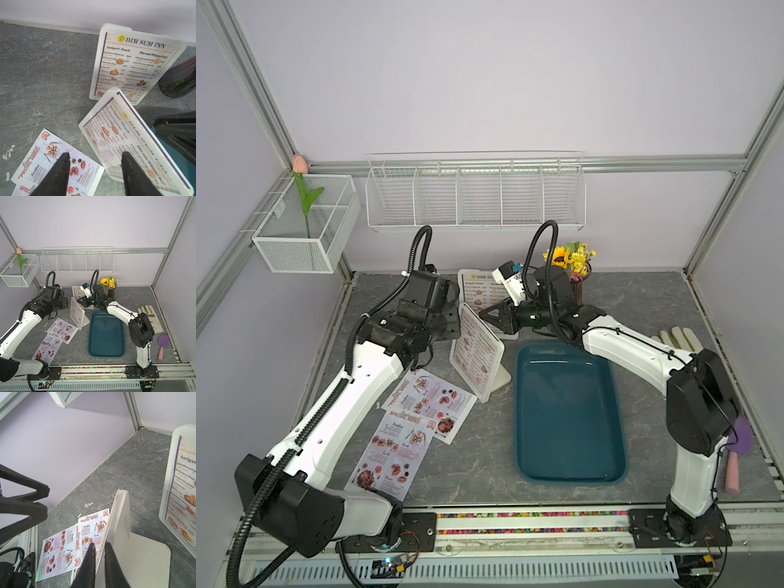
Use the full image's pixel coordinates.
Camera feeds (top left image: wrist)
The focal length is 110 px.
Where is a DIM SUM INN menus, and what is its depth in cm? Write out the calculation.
Pixel: (135, 68)
Endpoints: (95, 60), (164, 73)
Apparent size = sqrt((164 - 95)**2 + (73 - 60)**2) = 70 px
Physical size ~ 16.9 cm
Depth = focal length * physical size / apparent size = 110 * 16.9 / 70 = 26.6 cm
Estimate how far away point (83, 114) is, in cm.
35.5
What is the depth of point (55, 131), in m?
0.332
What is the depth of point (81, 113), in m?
0.356
